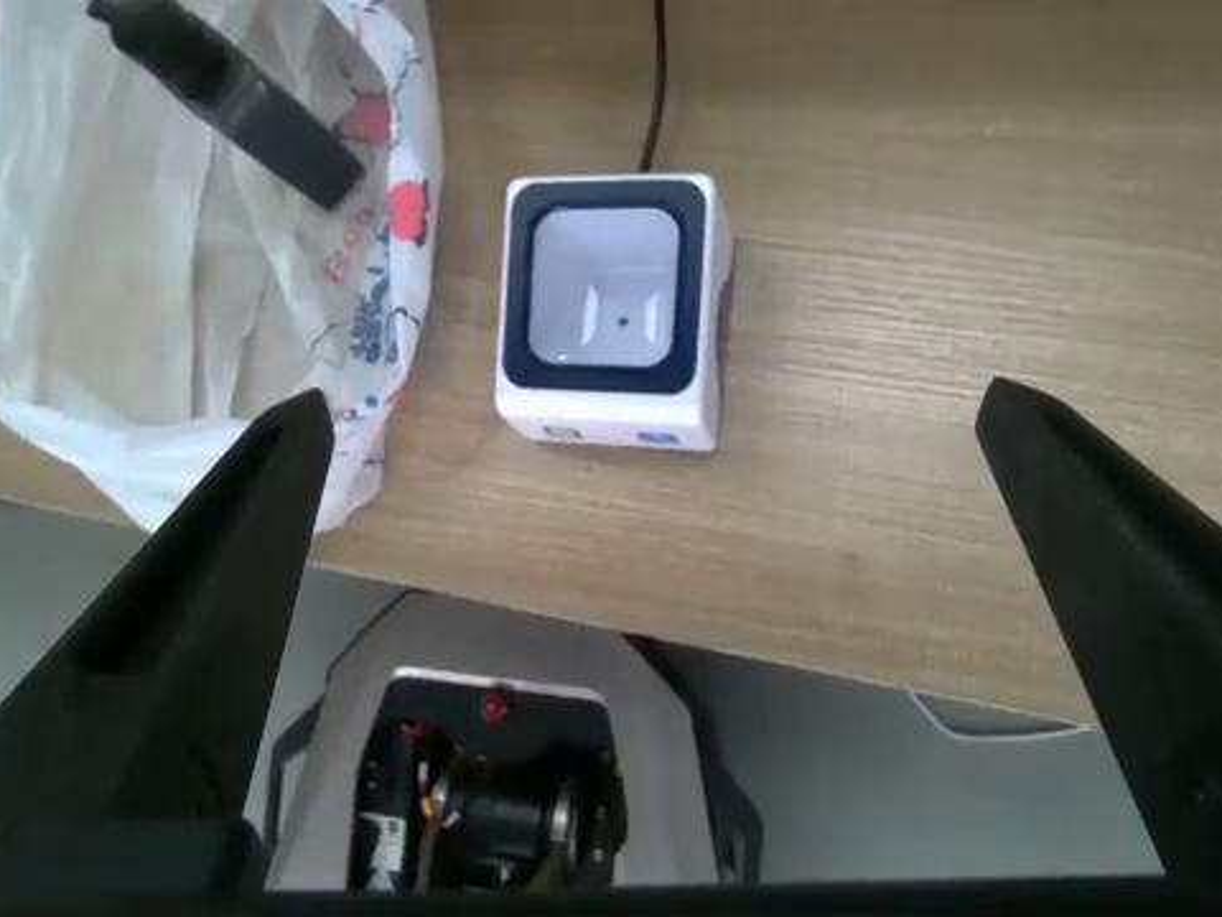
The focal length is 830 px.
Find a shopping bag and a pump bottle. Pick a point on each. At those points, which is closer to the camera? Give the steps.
Shopping bag: pixel (156, 281), depth ≈ 45.8 cm
Pump bottle: pixel (232, 90), depth ≈ 36.9 cm
Comparison: 36.9 < 45.8
Closer: pump bottle
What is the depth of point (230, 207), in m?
0.470
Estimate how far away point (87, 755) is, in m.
0.063
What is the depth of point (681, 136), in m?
0.421
